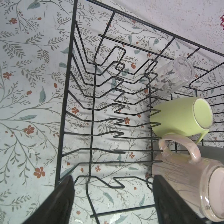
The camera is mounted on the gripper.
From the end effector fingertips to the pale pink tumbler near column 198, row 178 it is 170 millimetres.
